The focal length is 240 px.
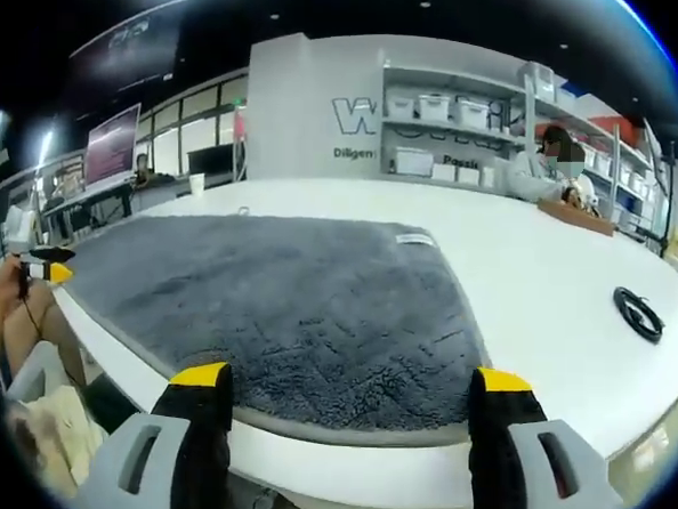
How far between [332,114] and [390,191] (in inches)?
86.64

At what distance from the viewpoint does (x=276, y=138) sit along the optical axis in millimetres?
2630

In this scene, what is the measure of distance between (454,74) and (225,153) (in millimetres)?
3060

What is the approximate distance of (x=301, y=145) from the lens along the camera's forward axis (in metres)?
2.658

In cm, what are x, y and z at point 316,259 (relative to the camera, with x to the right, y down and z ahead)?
(-2.3, 0.5, 25.2)

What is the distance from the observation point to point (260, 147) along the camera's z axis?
2.672 m

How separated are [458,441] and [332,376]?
7.4cm

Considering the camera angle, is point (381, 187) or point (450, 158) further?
point (450, 158)

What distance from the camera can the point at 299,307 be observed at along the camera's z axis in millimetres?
175

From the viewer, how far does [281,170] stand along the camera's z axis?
2.787m

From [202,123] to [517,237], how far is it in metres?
4.573

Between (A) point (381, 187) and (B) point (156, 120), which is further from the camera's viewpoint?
(B) point (156, 120)

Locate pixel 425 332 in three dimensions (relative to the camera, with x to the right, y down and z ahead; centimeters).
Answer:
(5.6, 5.1, 14.5)

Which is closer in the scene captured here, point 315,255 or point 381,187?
point 315,255

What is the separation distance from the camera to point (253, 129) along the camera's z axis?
2.580 m

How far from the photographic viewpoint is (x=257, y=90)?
7.798 ft

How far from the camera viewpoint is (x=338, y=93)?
2362 millimetres

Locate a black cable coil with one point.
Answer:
(637, 314)
